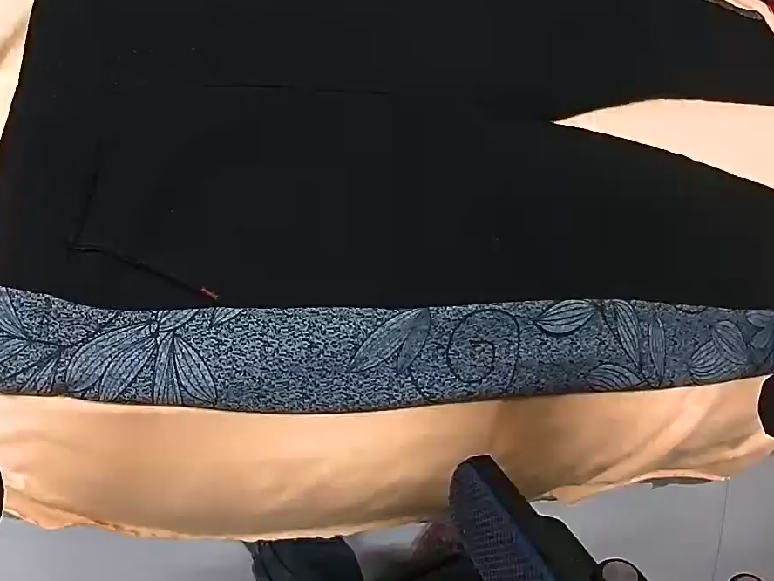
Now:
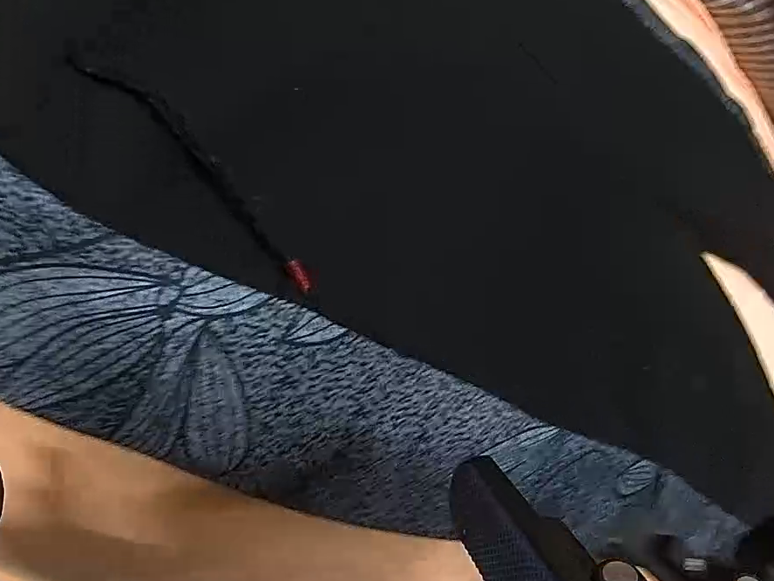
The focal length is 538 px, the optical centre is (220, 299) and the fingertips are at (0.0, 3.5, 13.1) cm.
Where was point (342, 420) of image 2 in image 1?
[256, 352]
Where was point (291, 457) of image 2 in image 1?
[237, 378]
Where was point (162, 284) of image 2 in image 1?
[149, 323]
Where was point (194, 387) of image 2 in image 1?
[176, 361]
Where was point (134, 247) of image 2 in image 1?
[131, 313]
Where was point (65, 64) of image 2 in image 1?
[71, 250]
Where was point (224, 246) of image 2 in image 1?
[169, 295]
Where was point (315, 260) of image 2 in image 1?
[215, 281]
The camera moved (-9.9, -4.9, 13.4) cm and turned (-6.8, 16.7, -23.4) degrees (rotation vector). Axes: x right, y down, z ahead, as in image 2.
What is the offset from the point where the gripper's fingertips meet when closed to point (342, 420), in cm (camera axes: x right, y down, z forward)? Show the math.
Match in image 1: (256, 352)
Lens distortion: small
Corrected for the turn = (256, 352) rotated by (6.8, -16.7, 23.4) degrees = (90, 268)
Shift in x = 90 − 342 = -252 px
Pixels from centre = 90 − 220 = -130 px
Depth = (focal length × move right − pixels from centre × move ahead) ÷ shift = (538 × (-9.9) − (-130) × 13.4) ÷ (-252) = (-5326.2 − (-1742)) ÷ (-252) = -3584.2 ÷ (-252) = 14.2 cm
Right of the camera = (x − centre x) × depth ÷ focal length = (342 − 220) × 14.2 ÷ 538 = 3.2 cm
Down from the camera = (y − centre y) × depth ÷ focal length = (420 − 299) × 14.2 ÷ 538 = 3.2 cm
Offset = (right, down, depth) − fingertips = (3.2, 3.2, 14.2) − (0.0, 3.5, 13.1) = (3.2, -0.3, 1.1) cm
Between the fingers? maybe
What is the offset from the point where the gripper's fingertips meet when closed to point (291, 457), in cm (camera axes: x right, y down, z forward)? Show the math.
Match in image 1: (237, 378)
Lens distortion: small
Corrected for the turn = (237, 378) rotated by (6.8, -16.7, 23.4) degrees = (61, 285)
Shift in x = 61 − 291 = -230 px
Pixels from centre = 61 − 220 = -159 px
Depth = (focal length × move right − pixels from centre × move ahead) ÷ shift = (538 × (-9.9) − (-159) × 13.4) ÷ (-230) = (-5326.2 − (-2130.6)) ÷ (-230) = -3195.6 ÷ (-230) = 13.9 cm
Right of the camera = (x − centre x) × depth ÷ focal length = (291 − 220) × 13.9 ÷ 538 = 1.8 cm
Down from the camera = (y − centre y) × depth ÷ focal length = (457 − 299) × 13.9 ÷ 538 = 4.1 cm
Offset = (right, down, depth) − fingertips = (1.8, 4.1, 13.9) − (0.0, 3.5, 13.1) = (1.8, 0.6, 0.8) cm
Between the fingers? maybe
